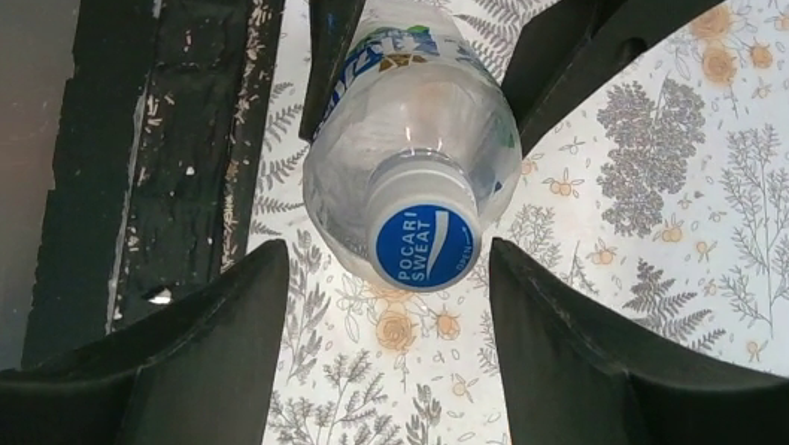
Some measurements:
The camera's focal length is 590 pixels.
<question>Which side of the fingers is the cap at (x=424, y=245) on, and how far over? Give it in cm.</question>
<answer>right 0.9 centimeters</answer>
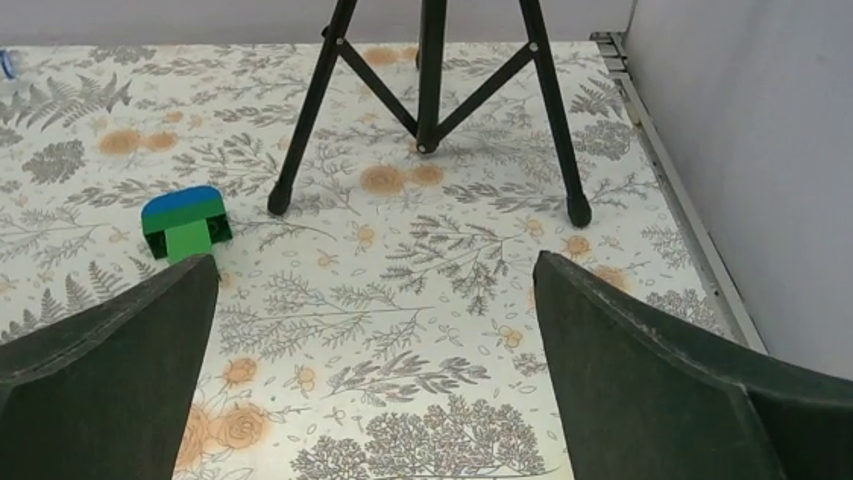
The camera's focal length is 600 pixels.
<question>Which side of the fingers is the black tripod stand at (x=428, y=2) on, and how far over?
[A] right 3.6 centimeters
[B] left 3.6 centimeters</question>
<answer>[A] right 3.6 centimeters</answer>
